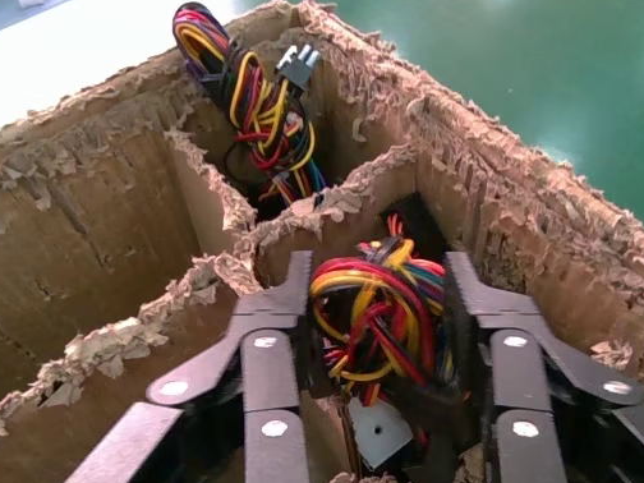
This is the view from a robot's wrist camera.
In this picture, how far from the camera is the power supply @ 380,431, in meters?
About 0.189 m

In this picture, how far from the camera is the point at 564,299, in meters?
About 0.194 m

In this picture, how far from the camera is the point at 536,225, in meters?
About 0.190 m

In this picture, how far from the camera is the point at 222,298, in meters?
About 0.213 m

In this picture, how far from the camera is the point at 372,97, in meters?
About 0.247 m

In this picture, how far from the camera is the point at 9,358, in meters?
About 0.291 m

